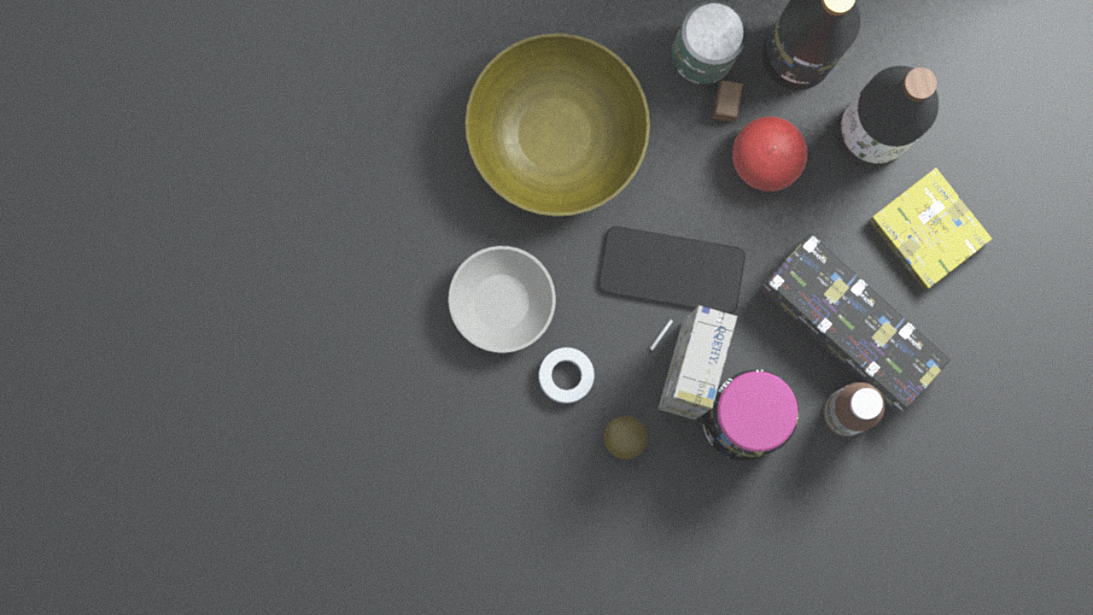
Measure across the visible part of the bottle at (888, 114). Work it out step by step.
True size ≈ 7.4 cm
Edges: (863, 89), (916, 141)
Size in pixels = √((916 - 863)² + (141 - 89)²) = 74 px
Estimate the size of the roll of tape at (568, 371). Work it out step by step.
True size ≈ 5.7 cm
Edges: (546, 394), (585, 356)
Size in pixels = √((585 - 546)² + (394 - 356)²) = 54 px
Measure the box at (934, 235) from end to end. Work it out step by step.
True size ≈ 9.3 cm
Edges: (902, 194), (958, 264)
Size in pixels = √((958 - 902)² + (264 - 194)²) = 90 px
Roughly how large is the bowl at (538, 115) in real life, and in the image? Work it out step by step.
True size ≈ 18.8 cm
Edges: (476, 84), (638, 165)
Size in pixels = √((638 - 476)² + (165 - 84)²) = 181 px
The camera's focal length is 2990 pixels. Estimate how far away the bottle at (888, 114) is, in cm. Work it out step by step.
Distance from the camera = focal length × true size / size in pixels = 2990 × 7.4 / 74 = 299.0 cm
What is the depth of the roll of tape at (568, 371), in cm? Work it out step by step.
Distance from the camera = focal length × true size / size in pixels = 2990 × 5.7 / 54 = 315.6 cm
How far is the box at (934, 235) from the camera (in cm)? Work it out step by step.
Distance from the camera = focal length × true size / size in pixels = 2990 × 9.3 / 90 = 309.0 cm
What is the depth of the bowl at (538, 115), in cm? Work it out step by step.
Distance from the camera = focal length × true size / size in pixels = 2990 × 18.8 / 181 = 310.6 cm
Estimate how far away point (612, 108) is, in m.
3.125
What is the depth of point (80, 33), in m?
3.122
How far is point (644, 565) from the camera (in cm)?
309.5
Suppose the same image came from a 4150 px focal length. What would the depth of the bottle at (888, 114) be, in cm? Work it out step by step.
Distance from the camera = focal length × true size / size in pixels = 4150 × 7.4 / 74 = 415.0 cm
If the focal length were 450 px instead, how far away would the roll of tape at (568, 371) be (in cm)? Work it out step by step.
Distance from the camera = focal length × true size / size in pixels = 450 × 5.7 / 54 = 47.5 cm
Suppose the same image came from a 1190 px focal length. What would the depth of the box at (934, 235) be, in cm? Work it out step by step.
Distance from the camera = focal length × true size / size in pixels = 1190 × 9.3 / 90 = 123.0 cm
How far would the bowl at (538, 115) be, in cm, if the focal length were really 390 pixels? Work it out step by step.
Distance from the camera = focal length × true size / size in pixels = 390 × 18.8 / 181 = 40.5 cm
